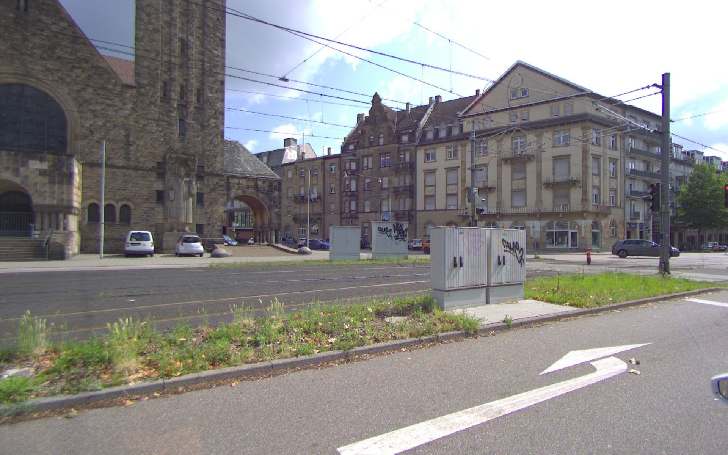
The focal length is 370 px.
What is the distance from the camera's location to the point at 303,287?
9.23 meters

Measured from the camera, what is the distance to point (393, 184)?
59132mm

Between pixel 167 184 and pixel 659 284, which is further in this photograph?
pixel 167 184

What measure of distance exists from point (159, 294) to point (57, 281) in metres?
4.48

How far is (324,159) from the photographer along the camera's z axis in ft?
225

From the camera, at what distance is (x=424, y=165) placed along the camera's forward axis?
57.4 metres

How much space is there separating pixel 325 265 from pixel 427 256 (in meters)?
9.29

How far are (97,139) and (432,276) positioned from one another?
3254 cm

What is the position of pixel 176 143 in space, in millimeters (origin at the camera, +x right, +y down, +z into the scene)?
(-16316, -7197, 32101)

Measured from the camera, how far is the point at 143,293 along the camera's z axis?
7838 mm

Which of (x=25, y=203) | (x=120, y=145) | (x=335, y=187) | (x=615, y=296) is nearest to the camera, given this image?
(x=615, y=296)

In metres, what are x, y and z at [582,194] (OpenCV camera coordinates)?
(26.08, -4.20, 45.22)

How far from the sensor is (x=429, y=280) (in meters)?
6.81

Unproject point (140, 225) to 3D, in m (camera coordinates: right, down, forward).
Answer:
(-18.60, -0.41, 30.72)

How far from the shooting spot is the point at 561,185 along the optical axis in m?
46.7

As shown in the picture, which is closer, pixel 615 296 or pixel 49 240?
pixel 615 296

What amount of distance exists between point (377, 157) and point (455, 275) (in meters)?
56.8

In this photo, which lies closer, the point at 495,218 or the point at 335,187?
the point at 495,218

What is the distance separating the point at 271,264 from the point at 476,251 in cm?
1107

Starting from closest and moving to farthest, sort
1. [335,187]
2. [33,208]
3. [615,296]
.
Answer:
1. [615,296]
2. [33,208]
3. [335,187]

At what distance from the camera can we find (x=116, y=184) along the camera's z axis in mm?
29929

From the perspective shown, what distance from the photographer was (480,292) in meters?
7.16

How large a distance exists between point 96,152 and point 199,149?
7.49 metres
